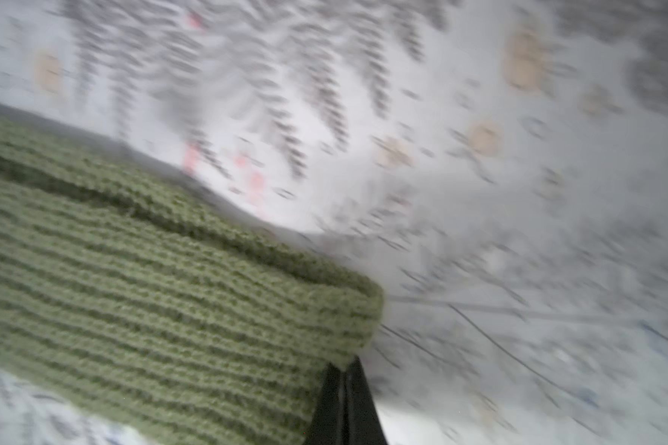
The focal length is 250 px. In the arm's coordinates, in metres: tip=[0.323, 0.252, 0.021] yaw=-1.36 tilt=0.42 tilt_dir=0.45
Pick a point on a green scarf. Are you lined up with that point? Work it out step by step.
Green scarf: pixel (180, 323)
Going straight down, the gripper lands at: (347, 357)
Error right in the image ≈ -0.066 m
Error up in the image ≈ 0.014 m
Image right, in the arm's axes = (cos(yaw), sin(yaw)) = (cos(-1.36), sin(-1.36)) = (0.209, -0.978)
Image up, in the arm's axes = (-sin(yaw), cos(yaw)) = (0.978, 0.209)
Move = error right · image right + error up · image up = -0.066 · (0.209, -0.978) + 0.014 · (0.978, 0.209) = (0.000, 0.067) m
Goal = tip + move = (0.323, 0.252) + (0.000, 0.067) = (0.323, 0.319) m
Length of the move = √(0.000² + 0.067²) = 0.067 m
Lined up (within 0.02 m)? 0.067 ≥ 0.02, so no
